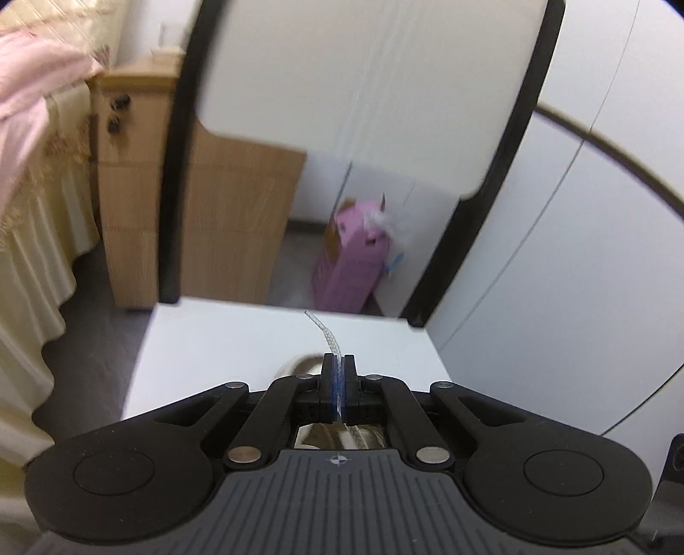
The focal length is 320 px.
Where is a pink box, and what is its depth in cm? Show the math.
Location: (350, 264)
Opposite edges: (324, 247), (384, 265)
Size in the image = √((384 - 324)² + (265 - 247)²) = 63 px
Real size ≈ 18.1 cm
Distance = focal length · real size / size in the image = 320 · 18.1 / 63 = 91.9 cm
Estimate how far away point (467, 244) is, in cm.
35.8
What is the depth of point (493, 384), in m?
0.554
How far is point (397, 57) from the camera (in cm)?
22.7
